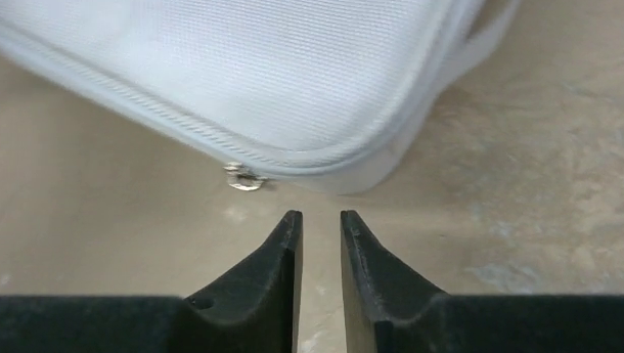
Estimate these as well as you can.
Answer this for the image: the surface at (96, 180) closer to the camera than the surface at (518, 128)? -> No.
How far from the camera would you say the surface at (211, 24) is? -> From the lens, the surface at (211, 24) is about 15.2 cm away.
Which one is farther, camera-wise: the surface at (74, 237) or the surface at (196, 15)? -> Between the surface at (74, 237) and the surface at (196, 15), the object deeper in the scene is the surface at (74, 237).
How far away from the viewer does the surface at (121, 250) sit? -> The surface at (121, 250) lies at roughly 25.0 cm from the camera.
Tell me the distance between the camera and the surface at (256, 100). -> The distance between the lens and the surface at (256, 100) is 14.0 cm.
